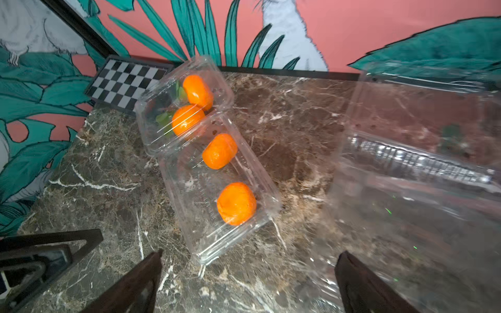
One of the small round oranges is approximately 0.053 meters in width.
